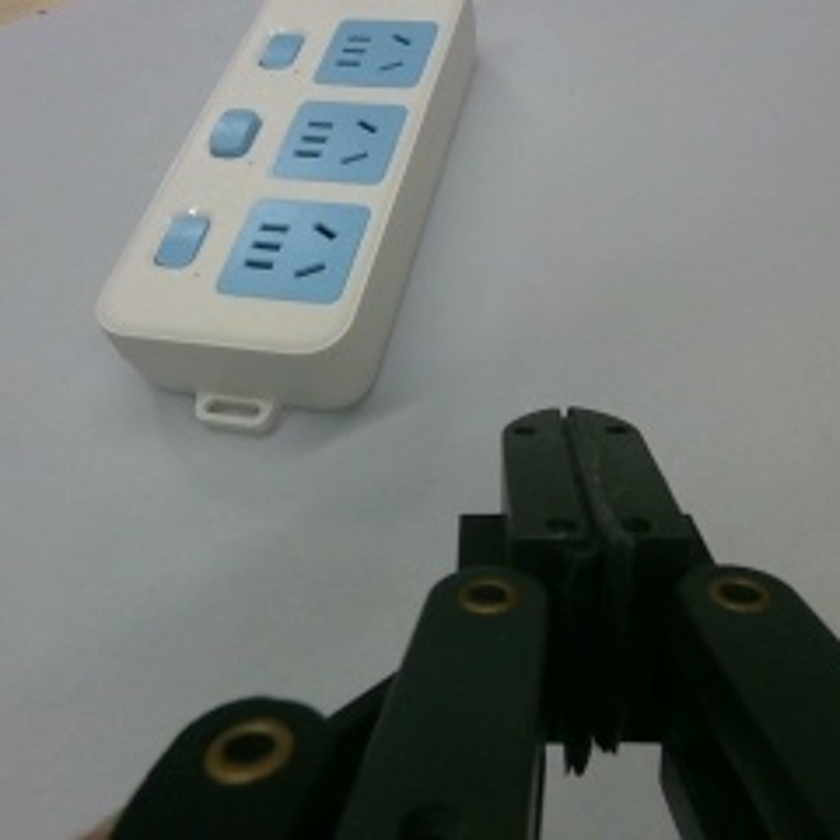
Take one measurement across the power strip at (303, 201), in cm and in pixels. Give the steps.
Physical span ≈ 7.4 cm
Endpoints: (176, 161), (416, 238)
Span in pixels = √((416 - 176)² + (238 - 161)²) = 252 px
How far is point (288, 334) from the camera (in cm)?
18.7
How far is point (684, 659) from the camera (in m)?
0.070
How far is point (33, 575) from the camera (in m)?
0.190
